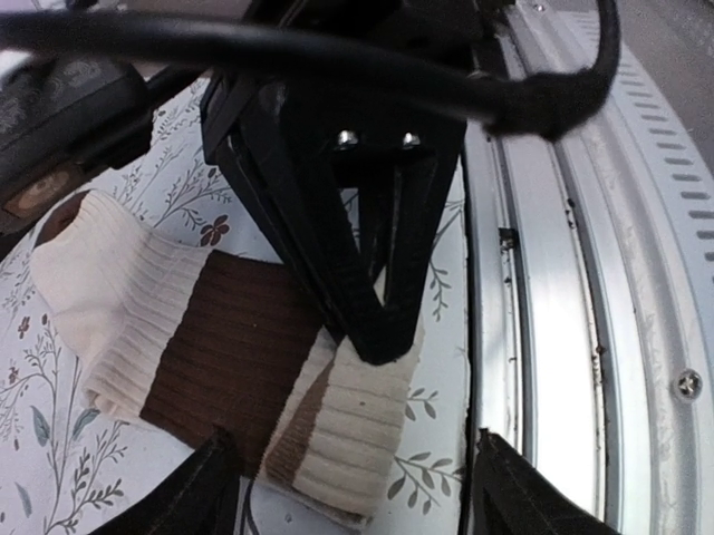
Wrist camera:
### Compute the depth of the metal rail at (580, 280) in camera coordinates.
~4.8 inches

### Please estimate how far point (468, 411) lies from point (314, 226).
~3.0 inches

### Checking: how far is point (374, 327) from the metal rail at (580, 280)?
~3.2 inches

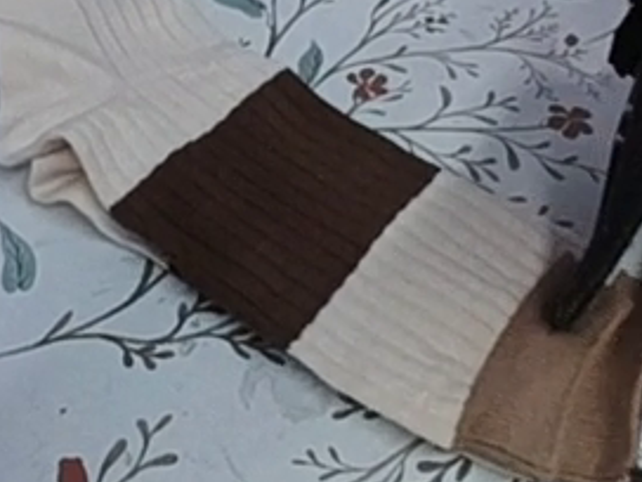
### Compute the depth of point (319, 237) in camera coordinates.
~8.8 inches

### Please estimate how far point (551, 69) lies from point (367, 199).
~4.2 inches

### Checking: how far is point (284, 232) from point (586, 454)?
~3.9 inches

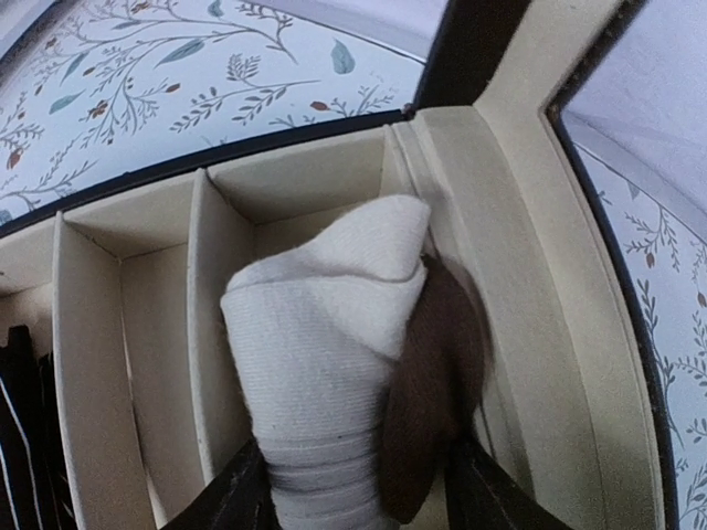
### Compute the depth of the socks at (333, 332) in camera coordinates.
~3.2 inches

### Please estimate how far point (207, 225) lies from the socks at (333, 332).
~2.1 inches

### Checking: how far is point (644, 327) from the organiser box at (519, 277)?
~1.4 inches

